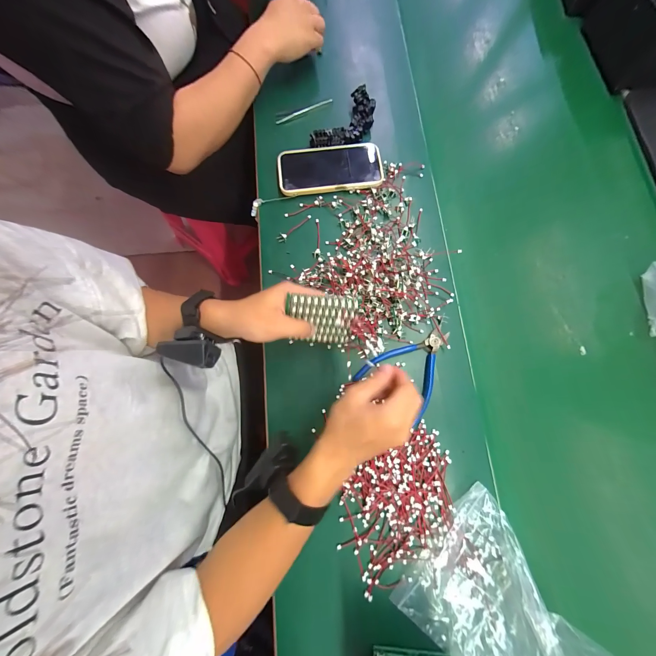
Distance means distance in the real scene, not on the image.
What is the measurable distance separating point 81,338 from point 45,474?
123 mm

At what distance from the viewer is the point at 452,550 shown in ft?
1.116

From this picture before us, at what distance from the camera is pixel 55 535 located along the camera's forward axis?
0.191 metres

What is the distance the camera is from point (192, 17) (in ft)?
1.395

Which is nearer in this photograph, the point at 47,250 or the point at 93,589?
the point at 93,589

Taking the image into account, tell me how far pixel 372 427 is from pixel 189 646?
24.5cm

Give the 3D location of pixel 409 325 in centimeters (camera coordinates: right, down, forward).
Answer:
(12.1, -0.4, 41.0)

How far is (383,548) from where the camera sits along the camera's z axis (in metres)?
0.347

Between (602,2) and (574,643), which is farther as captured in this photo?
(602,2)

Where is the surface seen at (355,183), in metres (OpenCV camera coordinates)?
(0.045, -0.236, 0.449)

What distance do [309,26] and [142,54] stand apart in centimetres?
25.9

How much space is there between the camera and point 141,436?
289 millimetres

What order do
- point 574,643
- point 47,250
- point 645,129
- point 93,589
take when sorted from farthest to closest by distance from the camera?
point 645,129
point 574,643
point 47,250
point 93,589

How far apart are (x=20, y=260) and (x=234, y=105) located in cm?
39.7

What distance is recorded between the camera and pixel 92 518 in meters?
0.217

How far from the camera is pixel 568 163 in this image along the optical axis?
883mm

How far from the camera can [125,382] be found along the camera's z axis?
0.929 ft

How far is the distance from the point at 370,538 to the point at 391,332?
0.877 ft

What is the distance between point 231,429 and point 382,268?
37.4 cm

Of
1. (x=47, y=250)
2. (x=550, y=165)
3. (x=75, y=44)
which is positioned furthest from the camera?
(x=550, y=165)

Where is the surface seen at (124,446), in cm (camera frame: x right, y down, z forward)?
(-19.5, 11.3, 26.4)

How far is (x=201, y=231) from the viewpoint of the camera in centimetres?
96.1

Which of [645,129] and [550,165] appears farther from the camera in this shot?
[550,165]
